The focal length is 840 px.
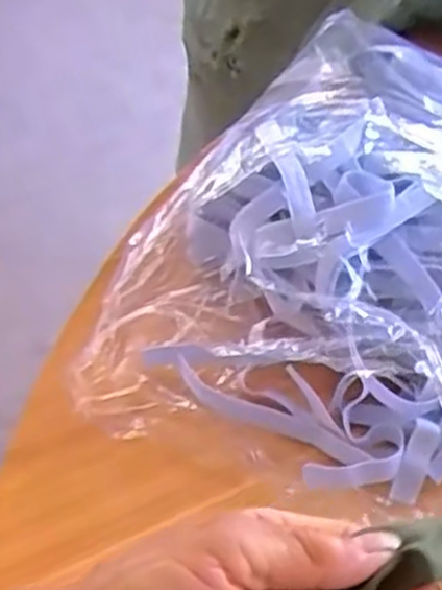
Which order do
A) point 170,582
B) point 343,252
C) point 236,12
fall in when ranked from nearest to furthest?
1. point 170,582
2. point 343,252
3. point 236,12

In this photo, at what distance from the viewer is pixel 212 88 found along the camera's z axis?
0.821 meters

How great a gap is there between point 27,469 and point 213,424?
0.089 meters

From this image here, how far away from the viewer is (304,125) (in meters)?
0.457

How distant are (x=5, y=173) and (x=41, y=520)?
179.2cm

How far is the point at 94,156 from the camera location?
2.079m

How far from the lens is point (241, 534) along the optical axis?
0.252 m

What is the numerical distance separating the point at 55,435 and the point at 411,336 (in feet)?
0.586

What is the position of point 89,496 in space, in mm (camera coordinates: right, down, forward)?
(-61, 94, 389)

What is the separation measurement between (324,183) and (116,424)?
0.520 feet

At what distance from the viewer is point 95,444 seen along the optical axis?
0.403 m

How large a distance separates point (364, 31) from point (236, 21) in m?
0.182

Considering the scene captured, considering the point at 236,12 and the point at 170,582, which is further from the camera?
the point at 236,12

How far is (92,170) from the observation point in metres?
2.040

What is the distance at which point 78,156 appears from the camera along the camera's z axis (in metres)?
2.076

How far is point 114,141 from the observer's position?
2.074 metres

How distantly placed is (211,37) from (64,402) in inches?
18.72

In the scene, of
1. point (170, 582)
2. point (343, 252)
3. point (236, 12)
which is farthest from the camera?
point (236, 12)

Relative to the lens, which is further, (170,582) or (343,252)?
(343,252)

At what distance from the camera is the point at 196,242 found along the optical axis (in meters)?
0.450

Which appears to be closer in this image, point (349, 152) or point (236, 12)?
point (349, 152)

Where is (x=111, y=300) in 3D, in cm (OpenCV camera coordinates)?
(-5.4, 0.3, 42.1)

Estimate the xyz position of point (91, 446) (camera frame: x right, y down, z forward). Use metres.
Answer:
(-0.062, 0.073, 0.403)
